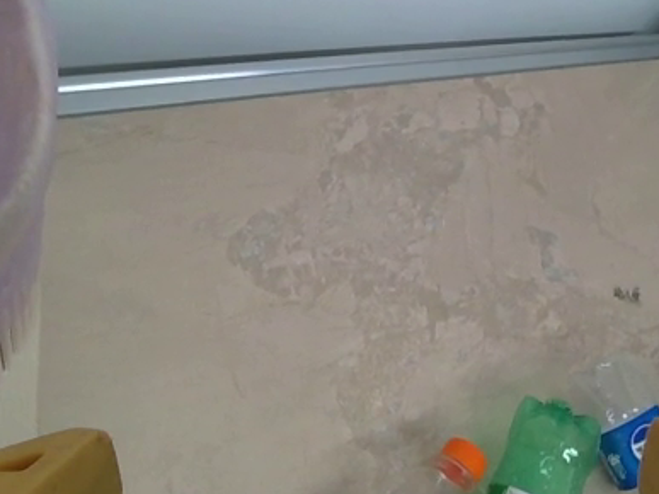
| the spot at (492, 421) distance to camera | 49.5 centimetres |
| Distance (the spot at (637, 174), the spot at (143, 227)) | 50.4 centimetres |
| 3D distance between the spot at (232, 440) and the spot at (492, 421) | 19.2 centimetres |
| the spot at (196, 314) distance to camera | 47.5 centimetres |
